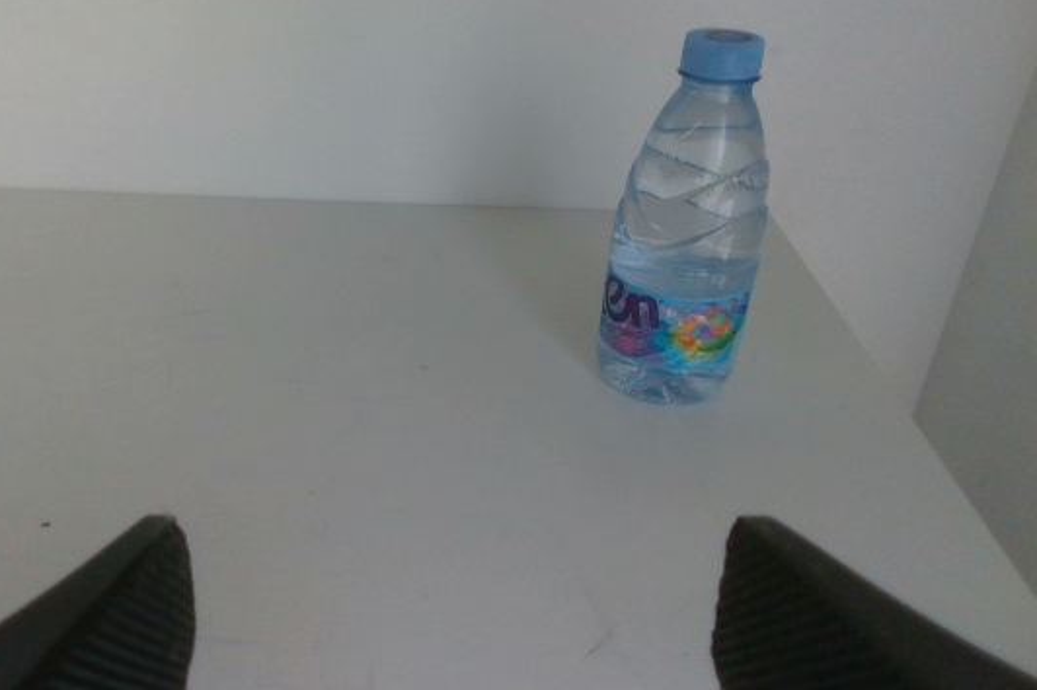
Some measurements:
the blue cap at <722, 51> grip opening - 3 cm.
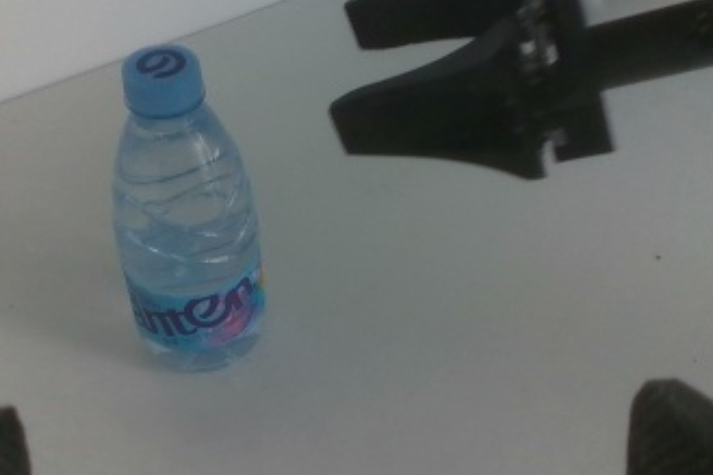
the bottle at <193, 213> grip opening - 6 cm.
